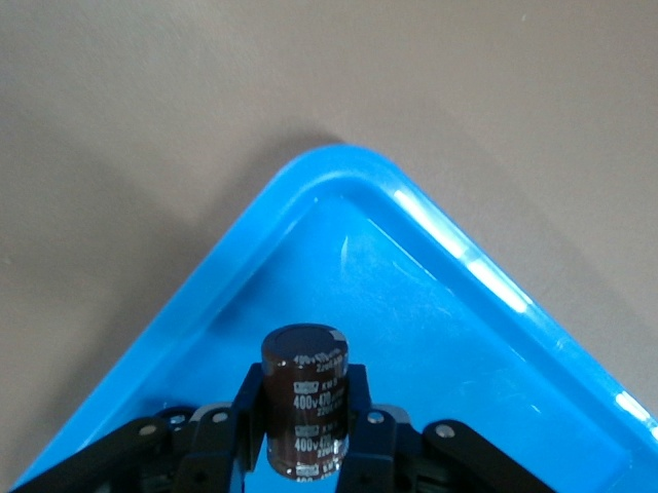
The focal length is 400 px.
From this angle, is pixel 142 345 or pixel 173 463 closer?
pixel 173 463

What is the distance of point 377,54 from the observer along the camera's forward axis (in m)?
0.186

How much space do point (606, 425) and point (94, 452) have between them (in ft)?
0.921

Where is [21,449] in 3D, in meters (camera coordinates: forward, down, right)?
(0.209, 0.105, -0.164)

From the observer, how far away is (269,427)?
134 millimetres

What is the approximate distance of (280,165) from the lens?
0.192 metres

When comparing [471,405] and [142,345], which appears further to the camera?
[471,405]

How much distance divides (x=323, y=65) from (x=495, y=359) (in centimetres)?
18.7

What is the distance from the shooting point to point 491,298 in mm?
187

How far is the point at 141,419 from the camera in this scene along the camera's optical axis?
0.374 ft

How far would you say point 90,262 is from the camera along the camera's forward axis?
0.191m

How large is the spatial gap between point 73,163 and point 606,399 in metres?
0.292

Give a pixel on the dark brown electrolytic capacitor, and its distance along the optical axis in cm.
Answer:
(305,401), 12.4 cm

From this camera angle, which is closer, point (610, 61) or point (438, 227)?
point (438, 227)

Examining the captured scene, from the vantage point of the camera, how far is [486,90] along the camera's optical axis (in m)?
0.197

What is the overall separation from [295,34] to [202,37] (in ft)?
0.136

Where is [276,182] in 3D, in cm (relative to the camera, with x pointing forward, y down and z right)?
(16.2, -2.8, -2.3)

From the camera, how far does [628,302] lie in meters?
0.240
